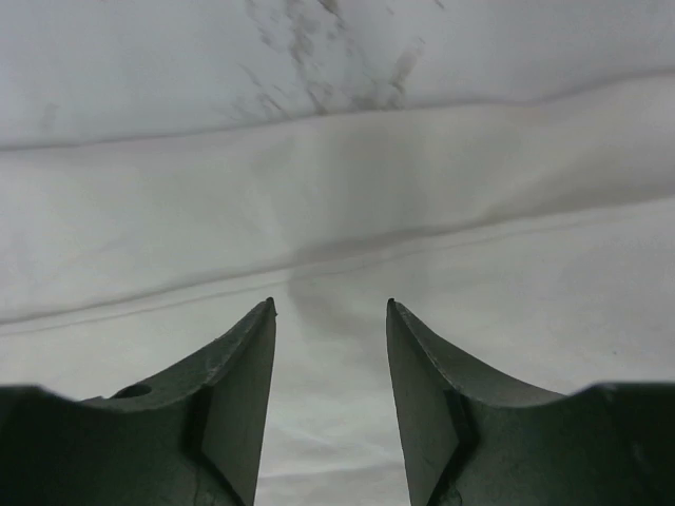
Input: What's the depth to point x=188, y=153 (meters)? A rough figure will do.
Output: 0.17 meters
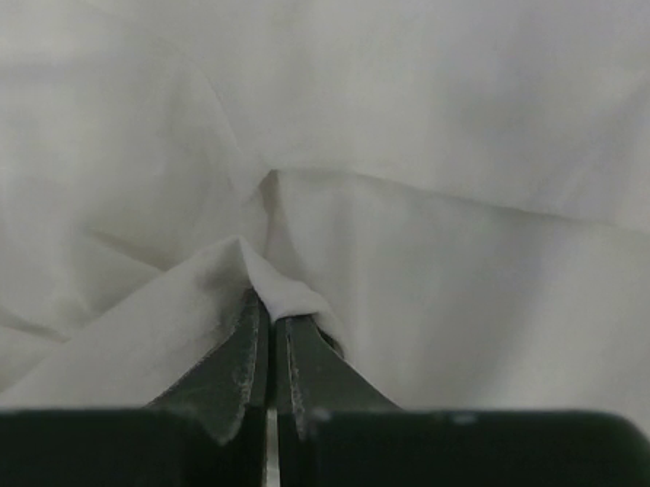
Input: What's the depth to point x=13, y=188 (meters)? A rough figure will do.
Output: 0.19 meters
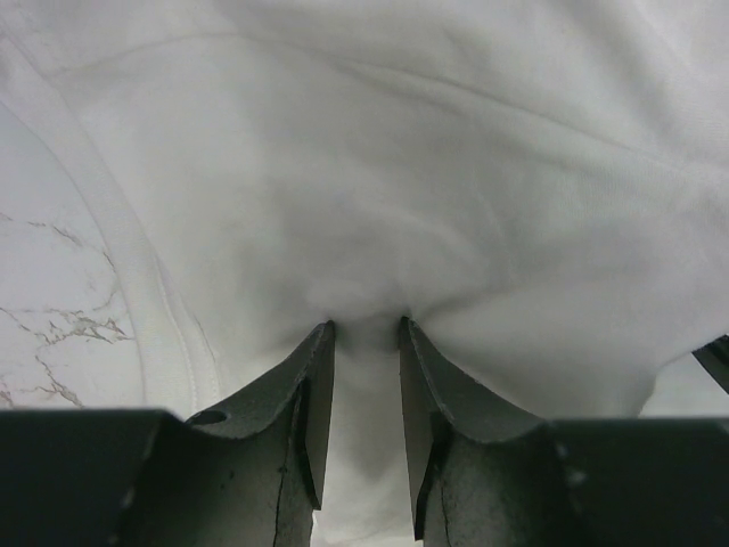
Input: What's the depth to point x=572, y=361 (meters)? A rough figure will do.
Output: 0.15 meters
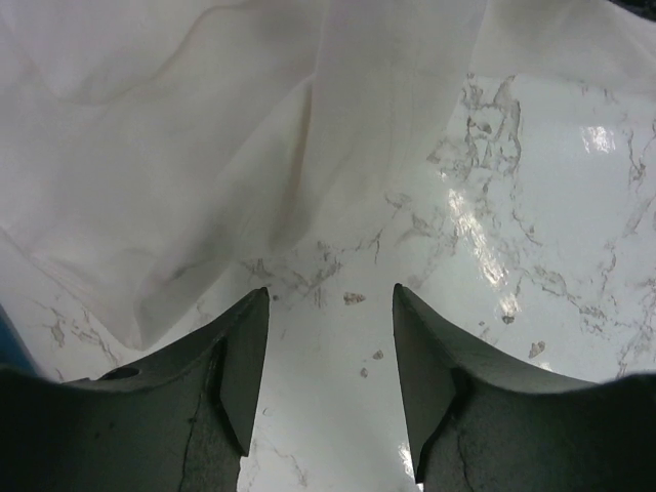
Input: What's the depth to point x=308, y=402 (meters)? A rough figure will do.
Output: 0.21 meters
